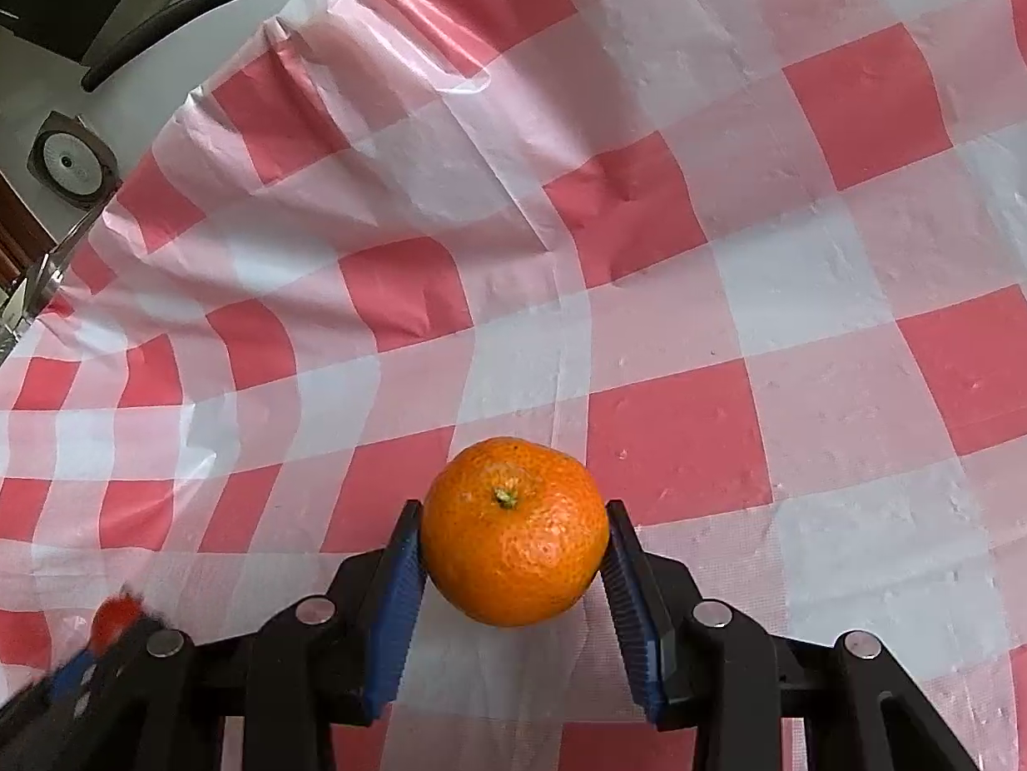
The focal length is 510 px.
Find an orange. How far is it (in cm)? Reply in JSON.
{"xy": [513, 534], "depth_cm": 9.4}
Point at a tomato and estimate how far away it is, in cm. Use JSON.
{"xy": [116, 613], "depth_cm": 15.8}
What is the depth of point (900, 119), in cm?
12.8
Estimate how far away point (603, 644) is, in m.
0.121
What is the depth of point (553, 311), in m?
0.223
